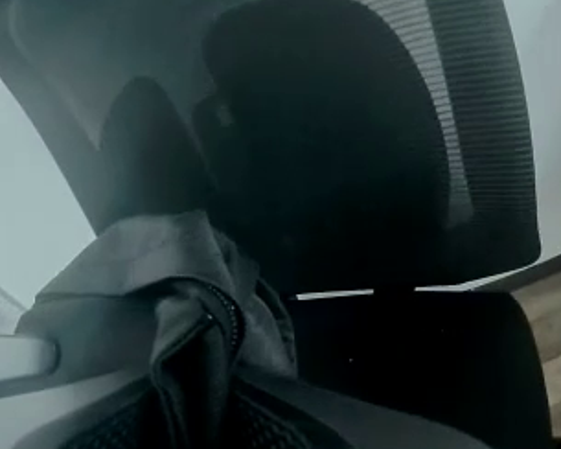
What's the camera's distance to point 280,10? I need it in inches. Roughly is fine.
7 inches, roughly.

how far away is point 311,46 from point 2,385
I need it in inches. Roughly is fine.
They're about 12 inches apart.

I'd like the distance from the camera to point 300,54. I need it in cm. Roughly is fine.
Estimated at 19 centimeters.

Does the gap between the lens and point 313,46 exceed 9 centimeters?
yes

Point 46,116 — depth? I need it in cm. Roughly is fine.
Point 46,116 sits about 26 centimeters away.

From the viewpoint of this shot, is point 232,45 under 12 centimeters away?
no

